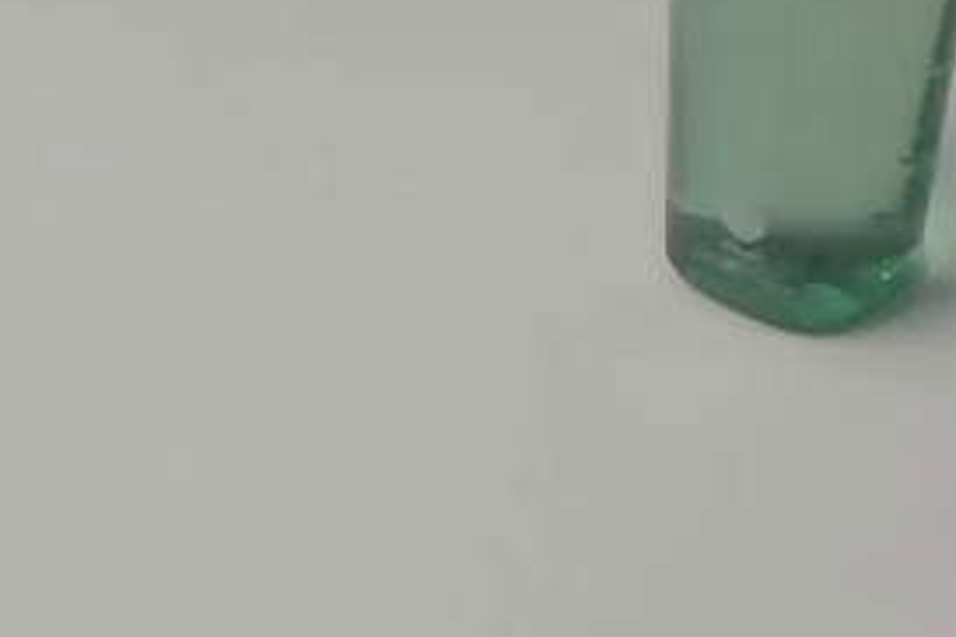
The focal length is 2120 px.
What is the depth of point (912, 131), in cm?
50.0
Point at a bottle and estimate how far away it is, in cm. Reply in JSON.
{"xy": [814, 64], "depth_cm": 47.7}
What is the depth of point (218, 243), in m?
0.56
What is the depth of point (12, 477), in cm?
51.0
